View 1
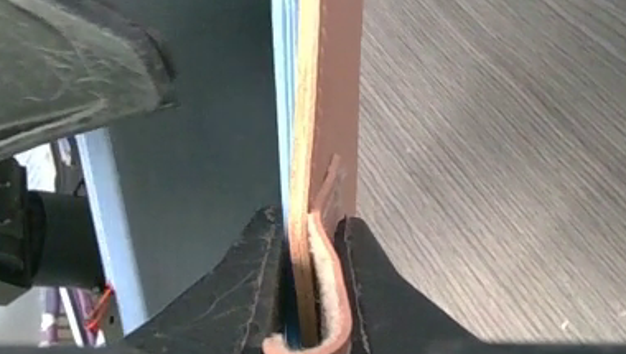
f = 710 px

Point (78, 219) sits four hundred sixty-six millimetres from the camera.
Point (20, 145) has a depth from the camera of one hundred thirty-two millimetres.
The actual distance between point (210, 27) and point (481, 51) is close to two hundred eight millimetres.
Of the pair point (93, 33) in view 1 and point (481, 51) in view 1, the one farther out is point (481, 51) in view 1.
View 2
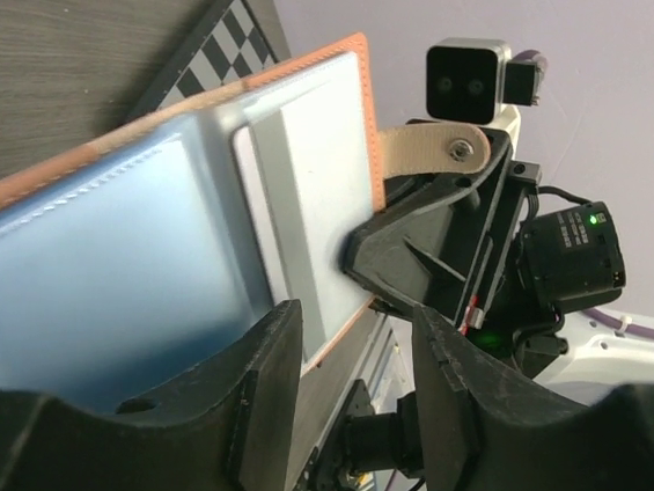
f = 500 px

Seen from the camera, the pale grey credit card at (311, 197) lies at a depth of one hundred fifty millimetres.
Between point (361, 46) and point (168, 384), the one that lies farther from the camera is point (361, 46).
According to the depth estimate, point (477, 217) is two hundred thirty-three millimetres from the camera.
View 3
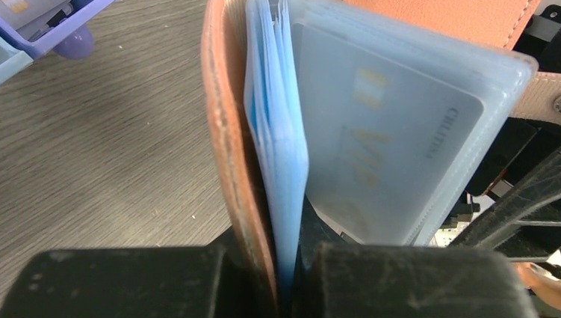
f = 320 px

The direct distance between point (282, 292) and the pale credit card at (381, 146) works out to fifty-one millimetres.
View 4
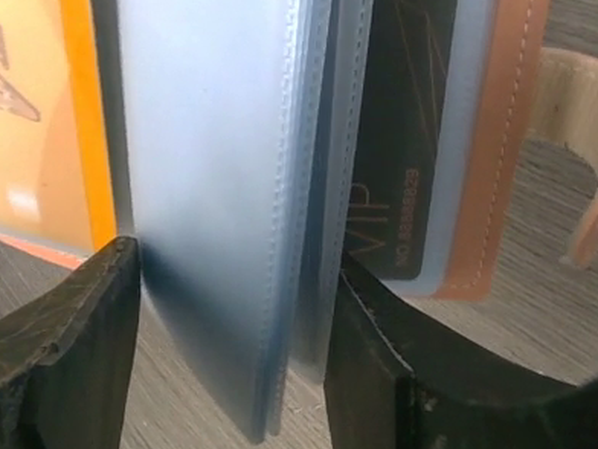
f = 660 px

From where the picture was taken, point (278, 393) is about one hundred twenty-four millimetres away.
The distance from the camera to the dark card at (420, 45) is one hundred seventeen millimetres.
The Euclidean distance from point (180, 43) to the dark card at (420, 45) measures forty-two millimetres.
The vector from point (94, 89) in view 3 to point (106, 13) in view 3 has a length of fifty-two millimetres.
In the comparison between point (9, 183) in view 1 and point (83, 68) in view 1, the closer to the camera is point (83, 68) in view 1.
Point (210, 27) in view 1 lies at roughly one hundred thirty-six millimetres from the camera.
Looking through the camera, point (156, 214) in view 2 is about one hundred seven millimetres away.
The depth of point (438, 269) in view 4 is one hundred forty-one millimetres.
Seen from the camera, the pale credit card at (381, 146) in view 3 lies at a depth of ninety-six millimetres.
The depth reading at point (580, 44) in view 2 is six hundred fifty-three millimetres.
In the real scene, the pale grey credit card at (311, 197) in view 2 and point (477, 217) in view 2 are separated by one hundred thirteen millimetres, point to point.
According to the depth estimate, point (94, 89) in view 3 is two hundred millimetres from the camera.
